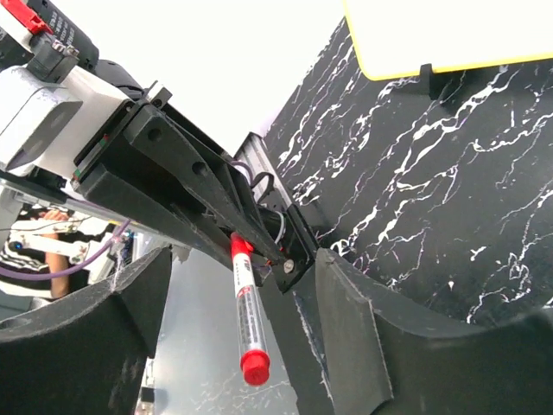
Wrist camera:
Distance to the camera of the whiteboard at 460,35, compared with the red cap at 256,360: farther.
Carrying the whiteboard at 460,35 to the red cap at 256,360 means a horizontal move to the left in the frame.
